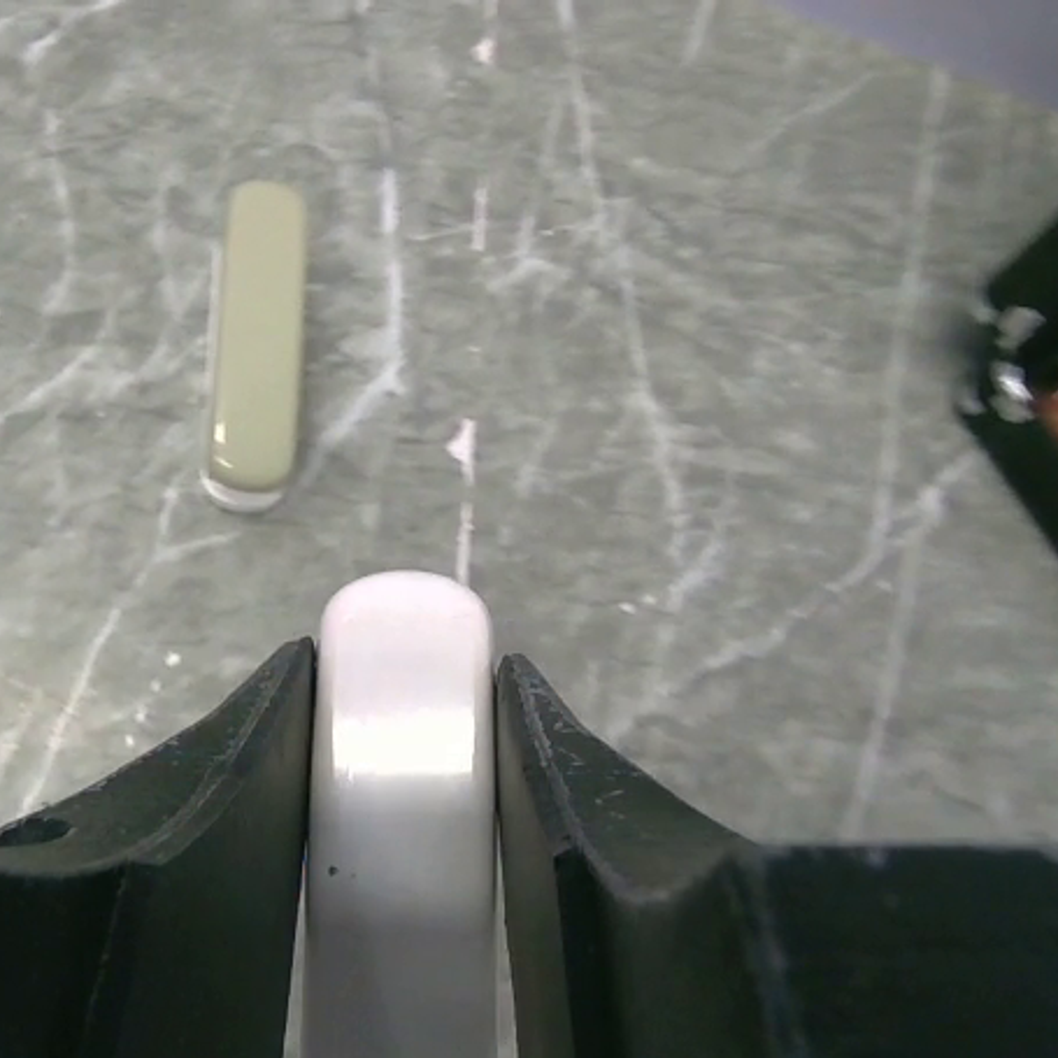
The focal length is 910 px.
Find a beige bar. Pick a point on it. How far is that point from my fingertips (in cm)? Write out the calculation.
Where the fingertips would meet: at (411, 672), depth ~ 14.9 cm
Beige bar: at (261, 268), depth ~ 29.8 cm
Forward = object depth - fingertip depth = 29.8 - 14.9 = 14.9 cm
Right of the fingertips ~ -5.5 cm
Down from the fingertips ~ -11.5 cm
Total distance = sqrt(forward**2 + right**2 + down**2) = sqrt(14.9**2 + (-5.5)**2 + (-11.5)**2) = 19.6 cm
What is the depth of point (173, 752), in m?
0.099
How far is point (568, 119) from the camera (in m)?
0.417
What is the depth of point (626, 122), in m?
0.428
